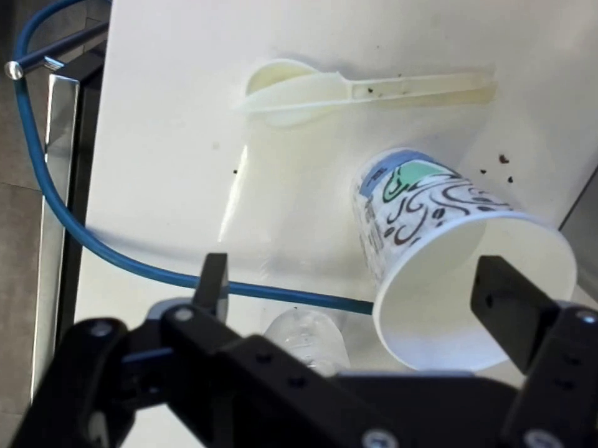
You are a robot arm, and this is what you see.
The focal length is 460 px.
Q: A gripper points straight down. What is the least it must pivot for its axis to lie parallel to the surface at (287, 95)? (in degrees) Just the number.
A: 87
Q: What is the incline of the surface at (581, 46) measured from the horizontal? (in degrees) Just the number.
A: 0
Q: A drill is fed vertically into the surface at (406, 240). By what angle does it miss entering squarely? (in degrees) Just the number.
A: 81
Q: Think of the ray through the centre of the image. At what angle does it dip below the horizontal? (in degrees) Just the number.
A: 59
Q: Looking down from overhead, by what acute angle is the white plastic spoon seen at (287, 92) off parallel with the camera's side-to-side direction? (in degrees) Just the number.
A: 3
